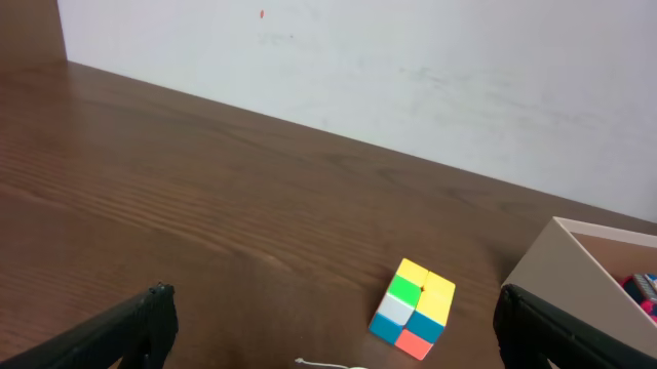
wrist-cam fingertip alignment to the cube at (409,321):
right: 6.2 cm and down: 13.8 cm
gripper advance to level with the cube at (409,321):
11.6 cm
